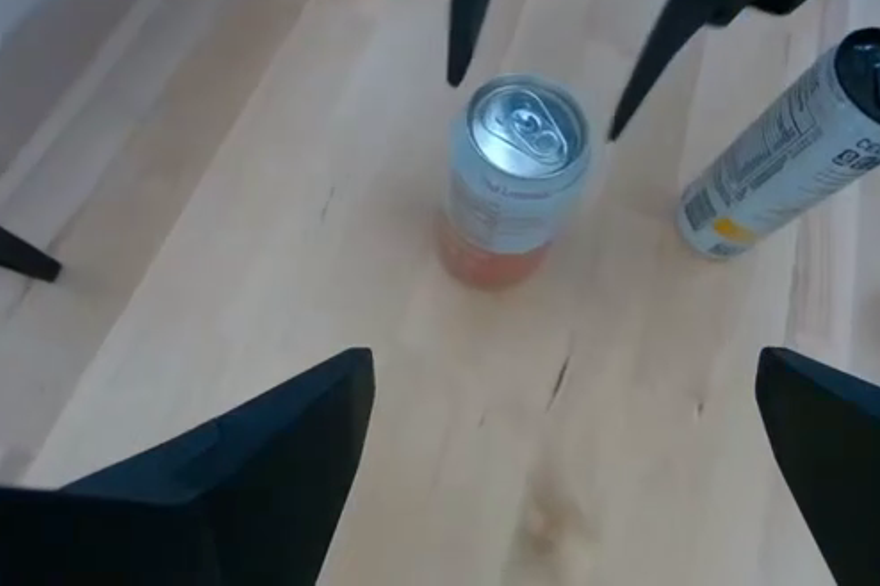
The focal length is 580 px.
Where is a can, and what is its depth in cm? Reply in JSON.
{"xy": [863, 105], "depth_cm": 24.4}
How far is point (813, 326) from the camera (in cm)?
38.3
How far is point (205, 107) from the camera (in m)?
0.35
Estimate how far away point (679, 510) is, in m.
0.33
